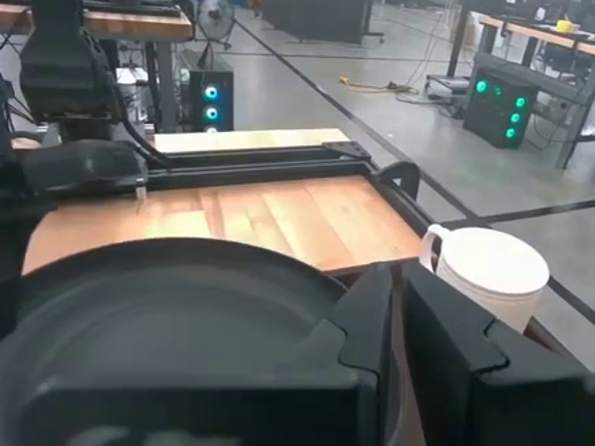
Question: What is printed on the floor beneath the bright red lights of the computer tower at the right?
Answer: The lights on that computer tower are green, not red, and no print can be seen on the floor beneath it.

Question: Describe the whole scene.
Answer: A black gripper is at the edge of a large dark round dish, with a white cup close by on the right. Behind them are a light wooden tabletop with black rails and another dark robot arm. The background is a workshop with a grey floor, desks, cables and computer towers with glowing lights.

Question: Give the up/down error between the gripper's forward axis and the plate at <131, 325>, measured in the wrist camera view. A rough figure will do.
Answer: down: 11 centimeters

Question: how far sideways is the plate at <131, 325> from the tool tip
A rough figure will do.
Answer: left: 16 centimeters

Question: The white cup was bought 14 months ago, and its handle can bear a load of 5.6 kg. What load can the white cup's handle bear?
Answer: 5.6 kg

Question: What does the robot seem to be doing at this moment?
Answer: It seems to be handling tableware, with its gripper at the edge of a dark round dish.

